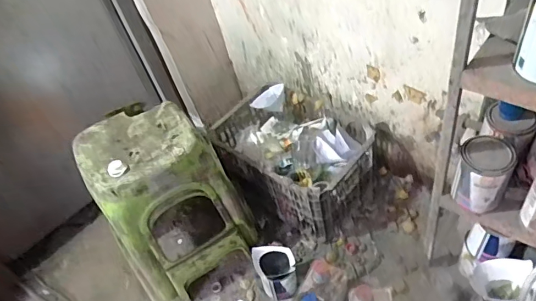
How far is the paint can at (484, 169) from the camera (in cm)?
91.5
